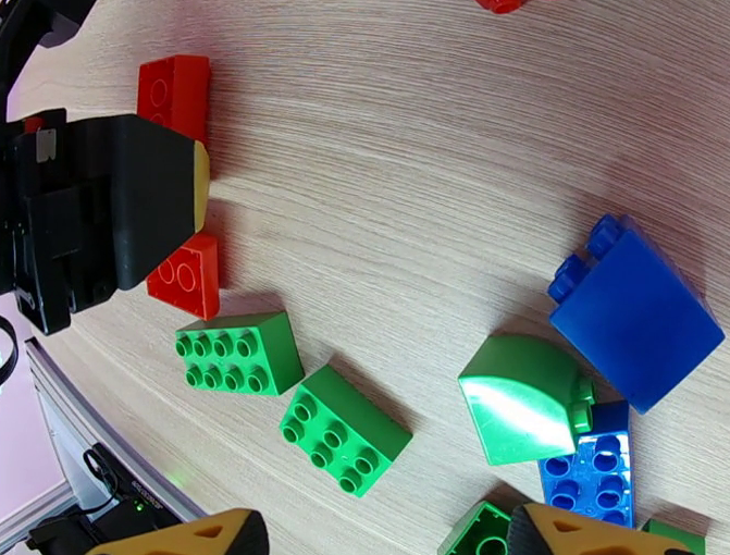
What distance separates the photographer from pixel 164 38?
19.6cm

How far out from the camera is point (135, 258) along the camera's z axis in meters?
0.143

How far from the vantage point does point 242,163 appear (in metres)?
0.188

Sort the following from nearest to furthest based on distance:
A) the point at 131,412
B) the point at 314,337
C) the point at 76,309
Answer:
1. the point at 76,309
2. the point at 314,337
3. the point at 131,412

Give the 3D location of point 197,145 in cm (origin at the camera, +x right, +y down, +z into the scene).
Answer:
(-6.3, -5.0, 15.9)

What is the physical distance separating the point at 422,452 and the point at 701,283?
127 millimetres

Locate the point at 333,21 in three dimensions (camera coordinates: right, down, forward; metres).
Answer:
(-0.012, -0.095, 0.149)

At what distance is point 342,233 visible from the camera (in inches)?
6.74

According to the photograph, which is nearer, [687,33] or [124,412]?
[687,33]

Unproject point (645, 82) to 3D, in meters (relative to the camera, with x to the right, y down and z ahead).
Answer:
(0.080, -0.058, 0.104)

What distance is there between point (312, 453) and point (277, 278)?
0.075 meters

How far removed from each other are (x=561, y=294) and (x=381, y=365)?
8.7cm

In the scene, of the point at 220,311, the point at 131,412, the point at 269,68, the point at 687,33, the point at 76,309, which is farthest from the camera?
the point at 131,412

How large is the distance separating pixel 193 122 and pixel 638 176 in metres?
0.177

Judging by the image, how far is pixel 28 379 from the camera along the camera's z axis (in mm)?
508

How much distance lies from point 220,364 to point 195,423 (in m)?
0.094

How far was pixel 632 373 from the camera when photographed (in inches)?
3.90

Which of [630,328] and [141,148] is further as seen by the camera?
[141,148]

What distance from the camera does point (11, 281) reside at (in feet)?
0.388

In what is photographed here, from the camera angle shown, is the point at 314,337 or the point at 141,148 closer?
the point at 141,148

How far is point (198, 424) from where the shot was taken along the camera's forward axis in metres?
0.264

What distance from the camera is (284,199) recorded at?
18.1 centimetres

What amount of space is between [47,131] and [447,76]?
12.4 centimetres
